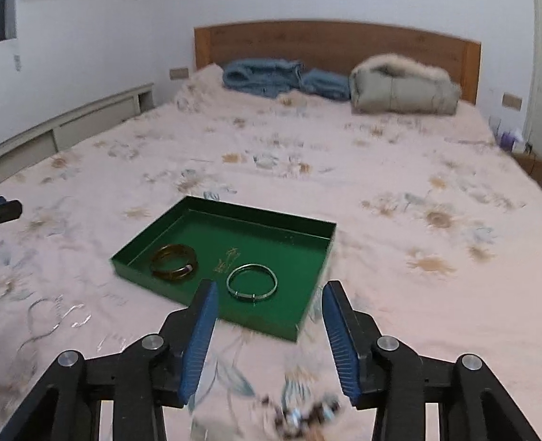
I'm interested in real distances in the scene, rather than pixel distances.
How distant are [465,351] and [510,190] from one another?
0.64 metres

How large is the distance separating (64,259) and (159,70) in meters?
2.00

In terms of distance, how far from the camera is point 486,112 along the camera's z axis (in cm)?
142.8

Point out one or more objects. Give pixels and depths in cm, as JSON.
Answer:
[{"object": "tray", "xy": [150, 238], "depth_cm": 48.4}, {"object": "bedspread", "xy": [406, 181], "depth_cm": 67.6}]

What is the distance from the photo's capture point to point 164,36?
5.822 feet

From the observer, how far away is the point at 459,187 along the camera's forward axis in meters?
0.65

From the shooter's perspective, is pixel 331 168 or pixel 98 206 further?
pixel 331 168

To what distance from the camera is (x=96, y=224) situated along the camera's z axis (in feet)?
1.78

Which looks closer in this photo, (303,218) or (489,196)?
(303,218)

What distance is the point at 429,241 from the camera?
0.47 metres

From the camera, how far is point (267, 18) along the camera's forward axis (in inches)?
60.69

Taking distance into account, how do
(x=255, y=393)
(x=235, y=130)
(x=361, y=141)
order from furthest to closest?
(x=235, y=130), (x=361, y=141), (x=255, y=393)

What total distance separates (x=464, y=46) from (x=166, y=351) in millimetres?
1978

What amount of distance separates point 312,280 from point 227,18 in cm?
188.7

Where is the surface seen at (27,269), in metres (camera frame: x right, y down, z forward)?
(-0.470, 0.100, 0.416)

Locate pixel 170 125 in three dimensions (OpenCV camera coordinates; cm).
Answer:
(-44.1, -41.5, 118.5)

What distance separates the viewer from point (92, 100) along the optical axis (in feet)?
4.93

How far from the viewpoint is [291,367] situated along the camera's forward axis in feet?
0.97
